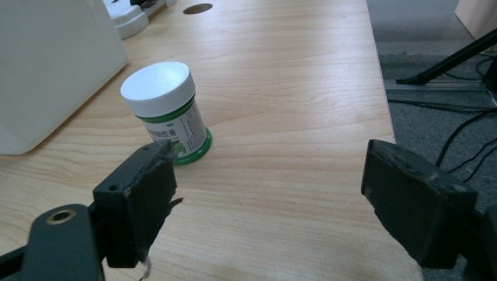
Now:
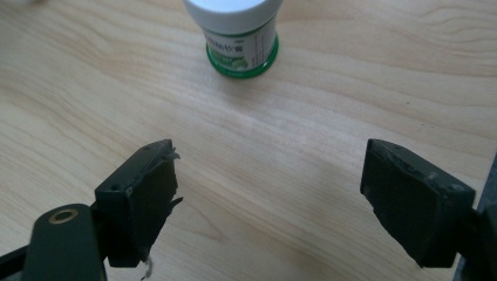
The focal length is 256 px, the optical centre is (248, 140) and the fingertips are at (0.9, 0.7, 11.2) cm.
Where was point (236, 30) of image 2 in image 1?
[164, 111]
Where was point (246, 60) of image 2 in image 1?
[182, 144]
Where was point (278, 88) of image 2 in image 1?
[215, 164]
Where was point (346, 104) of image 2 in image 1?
[271, 161]
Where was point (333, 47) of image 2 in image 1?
[252, 130]
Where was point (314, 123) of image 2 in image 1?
[248, 180]
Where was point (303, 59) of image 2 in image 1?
[231, 141]
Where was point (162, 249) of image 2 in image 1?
out of view
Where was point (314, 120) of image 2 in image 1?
[247, 178]
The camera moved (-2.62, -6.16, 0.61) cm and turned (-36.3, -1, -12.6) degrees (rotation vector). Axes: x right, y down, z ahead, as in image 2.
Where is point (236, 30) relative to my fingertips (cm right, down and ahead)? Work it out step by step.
Match in image 1: (164, 111)
Lens distortion: small
With the camera's turn undone = (164, 111) rotated by (36.3, 1, 12.6) degrees = (172, -123)
Parallax in y = -123 − 30 = -153 px
Pixels from centre = -123 − 140 = -263 px
Depth = (focal length × move down − pixels from centre × move ahead) / parallax = (256 × (-6.16) − (-263) × 0.61) / (-153) = (-1576.96 − (-160.43)) / (-153) = -1416.53 / (-153) = 9.3 cm
Right of the camera = (x − centre x) × depth / focal length = (236 − 248) × 9.3 / 256 = -0.4 cm
Down from the camera = (y − centre y) × depth / focal length = (30 − 140) × 9.3 / 256 = -4.0 cm
From the fingertips = (right, down, depth) − fingertips = (-0.4, -4.0, 9.3) − (0.9, 0.7, 11.2) = (-1.3, -4.7, -1.9) cm
If I closed now, would that point be between the fingertips? no
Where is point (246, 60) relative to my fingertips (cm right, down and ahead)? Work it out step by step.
Match in image 1: (182, 144)
Lens distortion: small
With the camera's turn undone = (182, 144) rotated by (36.3, 1, 12.6) degrees = (193, -60)
Parallax in y = -60 − 60 = -120 px
Pixels from centre = -60 − 140 = -200 px
Depth = (focal length × move down − pixels from centre × move ahead) / parallax = (256 × (-6.16) − (-200) × 0.61) / (-120) = (-1576.96 − (-122)) / (-120) = -1454.96 / (-120) = 12.1 cm
Right of the camera = (x − centre x) × depth / focal length = (246 − 248) × 12.1 / 256 = -0.1 cm
Down from the camera = (y − centre y) × depth / focal length = (60 − 140) × 12.1 / 256 = -3.8 cm
From the fingertips = (right, down, depth) − fingertips = (-0.1, -3.8, 12.1) − (0.9, 0.7, 11.2) = (-1.0, -4.5, 0.9) cm
If I closed now, would that point be between the fingertips? no
